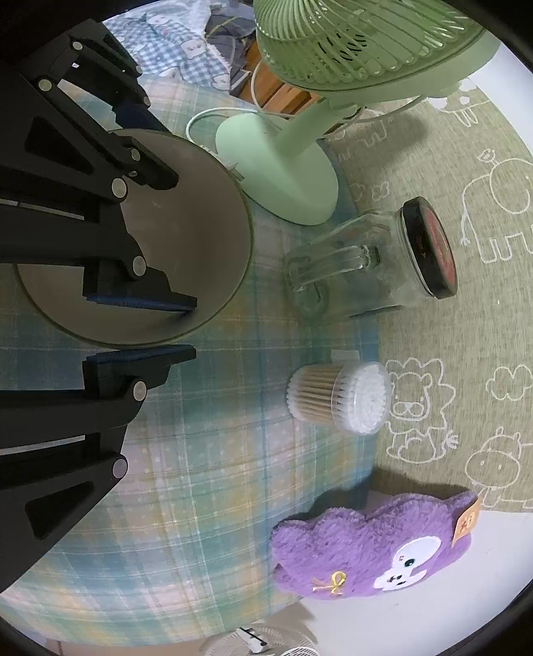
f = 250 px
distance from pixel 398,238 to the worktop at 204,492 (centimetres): 22.5
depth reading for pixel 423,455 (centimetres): 20.9
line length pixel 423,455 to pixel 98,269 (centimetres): 32.3
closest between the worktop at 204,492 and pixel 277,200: worktop at 204,492
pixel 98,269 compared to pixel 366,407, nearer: pixel 98,269
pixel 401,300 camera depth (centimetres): 14.4
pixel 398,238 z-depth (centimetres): 12.9
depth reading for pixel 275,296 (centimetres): 22.3
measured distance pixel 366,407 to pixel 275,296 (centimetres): 12.1
